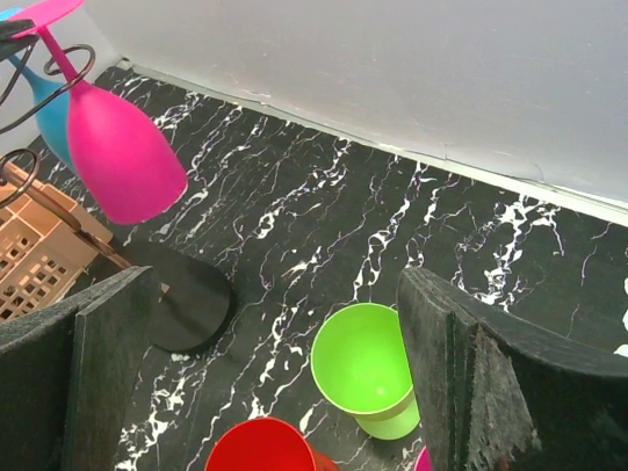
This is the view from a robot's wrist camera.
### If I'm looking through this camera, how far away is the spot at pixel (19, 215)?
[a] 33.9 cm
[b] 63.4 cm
b

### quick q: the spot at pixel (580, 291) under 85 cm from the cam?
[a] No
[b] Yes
b

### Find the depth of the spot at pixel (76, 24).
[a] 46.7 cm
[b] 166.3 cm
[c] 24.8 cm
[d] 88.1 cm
d

